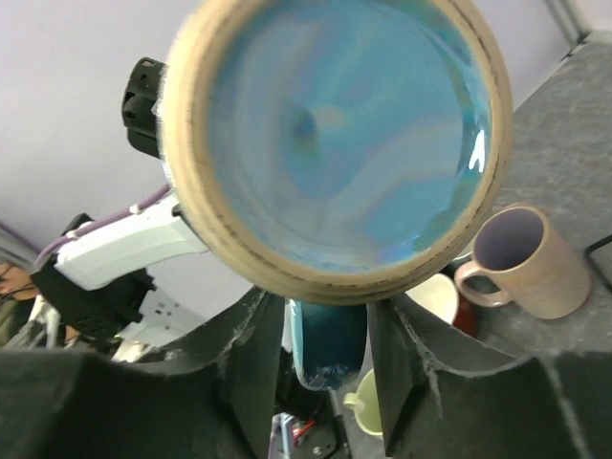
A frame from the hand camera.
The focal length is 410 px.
The point at (318, 371) is at a depth of 12.3 cm.
The real-world distance between the point at (318, 371) and the point at (469, 144) is approximately 7.7 cm.
From the lens, the point at (59, 259) is about 45.1 cm away.
The actual distance between the point at (59, 259) and the point at (186, 340) is close to 43.5 cm.
